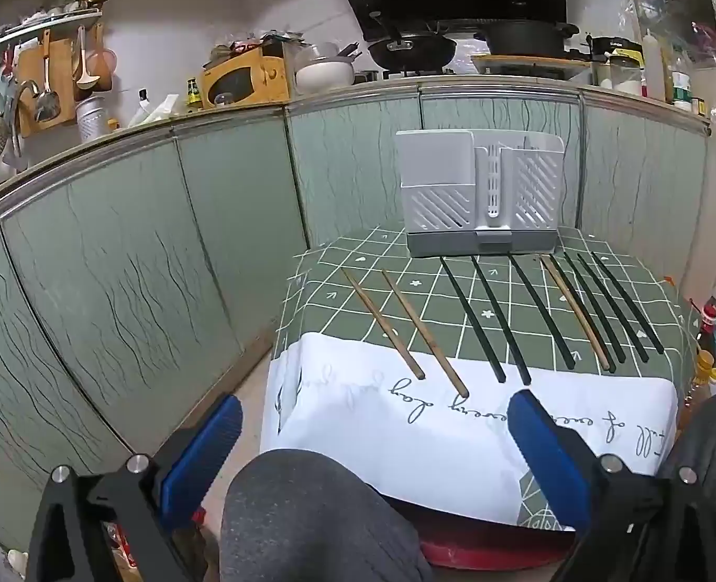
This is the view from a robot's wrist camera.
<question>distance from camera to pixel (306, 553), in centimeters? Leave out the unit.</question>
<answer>13.7</answer>
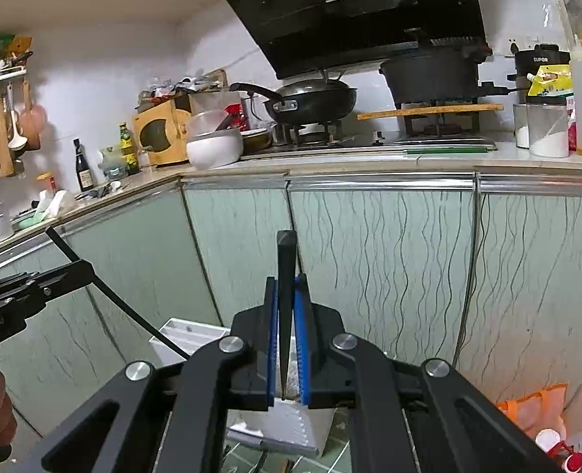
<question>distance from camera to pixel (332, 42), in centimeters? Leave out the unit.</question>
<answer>95.4</answer>
